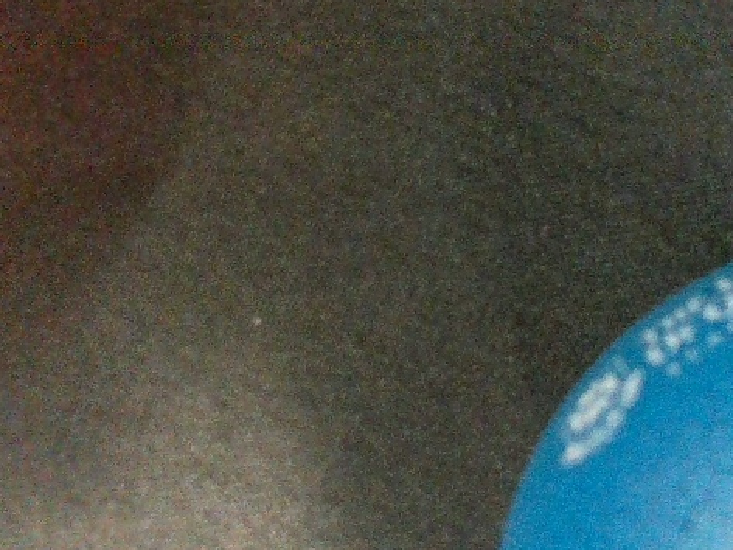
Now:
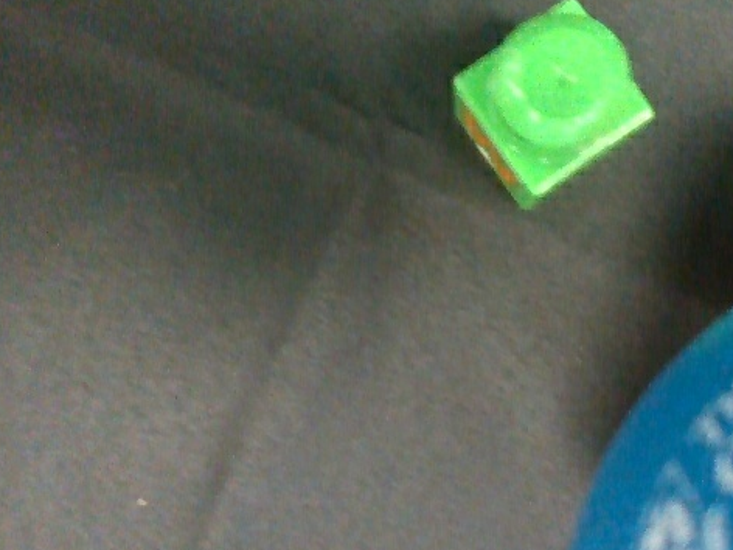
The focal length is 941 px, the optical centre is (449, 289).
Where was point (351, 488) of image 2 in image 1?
out of view
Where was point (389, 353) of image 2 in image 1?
out of view
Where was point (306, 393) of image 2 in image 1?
out of view
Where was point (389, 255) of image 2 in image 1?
out of view
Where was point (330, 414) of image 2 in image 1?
out of view
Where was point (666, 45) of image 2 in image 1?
out of view
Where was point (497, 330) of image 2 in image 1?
out of view
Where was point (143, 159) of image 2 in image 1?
out of view
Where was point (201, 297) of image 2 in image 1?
out of view
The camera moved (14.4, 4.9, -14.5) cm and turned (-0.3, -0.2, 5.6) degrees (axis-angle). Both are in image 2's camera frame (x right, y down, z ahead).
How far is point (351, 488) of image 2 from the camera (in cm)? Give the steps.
Match in image 1: out of view, so can't triangulate
Estimated depth ~ 24.0 cm
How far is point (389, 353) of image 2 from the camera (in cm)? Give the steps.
Match in image 1: out of view, so can't triangulate
Estimated depth ~ 23.9 cm
